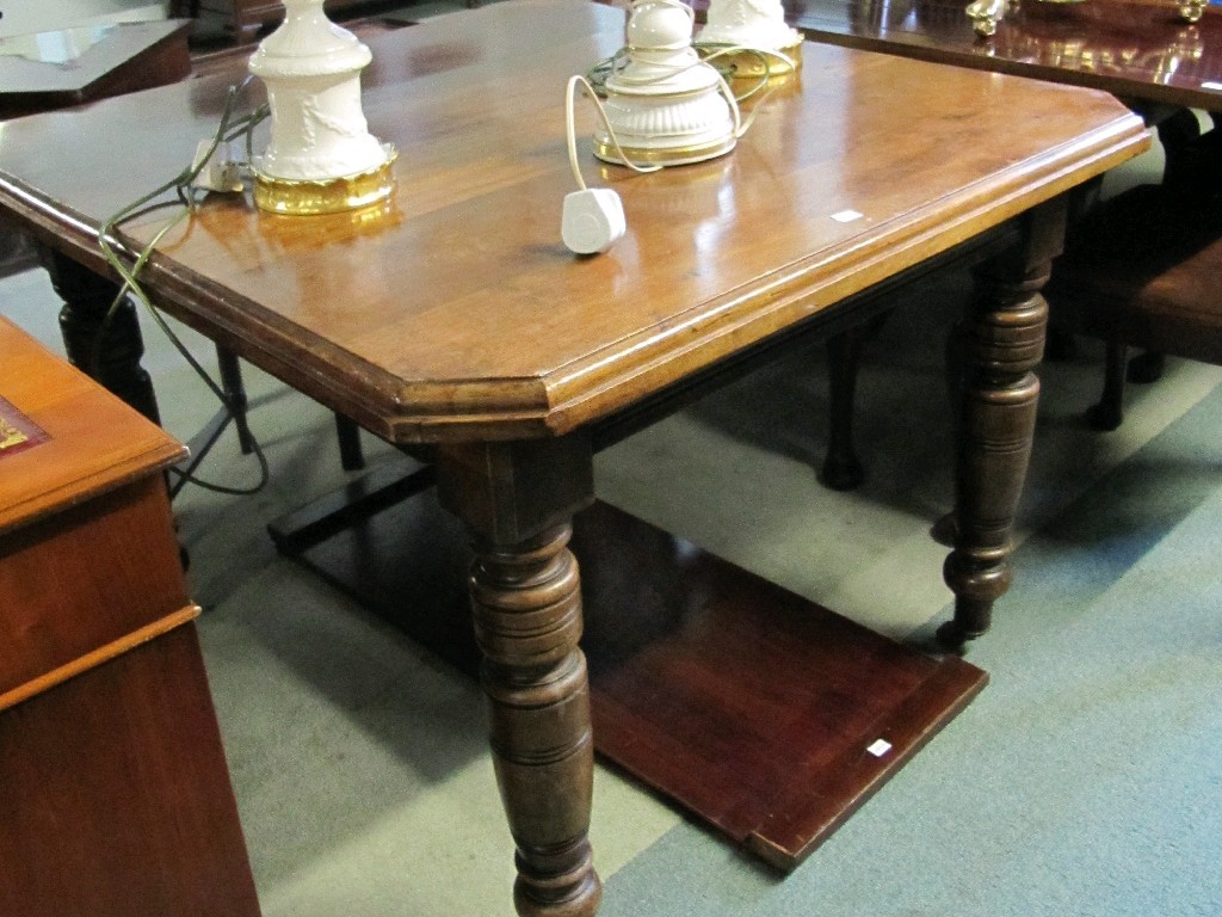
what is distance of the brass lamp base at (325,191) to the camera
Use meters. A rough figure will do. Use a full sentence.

The brass lamp base at (325,191) sits 2.05 meters from the camera.

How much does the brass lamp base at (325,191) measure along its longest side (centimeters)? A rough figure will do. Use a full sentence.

Judging from the image, the brass lamp base at (325,191) is about 14 centimeters long.

